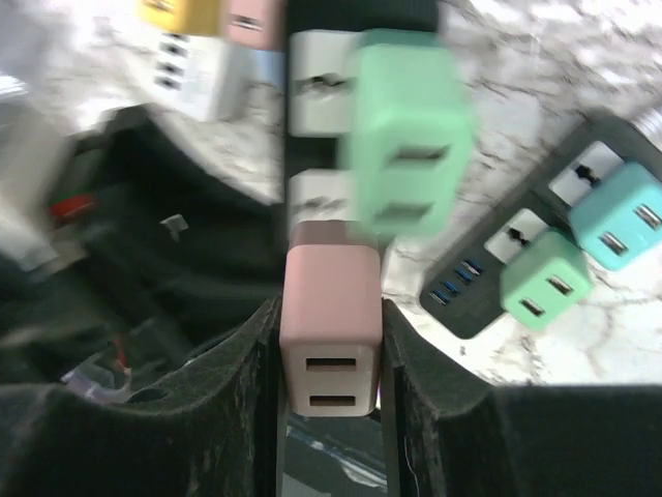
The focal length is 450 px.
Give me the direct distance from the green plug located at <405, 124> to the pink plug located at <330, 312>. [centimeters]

4.9

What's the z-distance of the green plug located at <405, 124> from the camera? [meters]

0.098

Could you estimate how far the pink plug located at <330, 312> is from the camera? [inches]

4.5

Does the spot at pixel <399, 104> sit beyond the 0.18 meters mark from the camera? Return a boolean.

False

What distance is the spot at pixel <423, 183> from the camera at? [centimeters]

10.9

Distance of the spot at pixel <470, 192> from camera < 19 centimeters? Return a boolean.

False

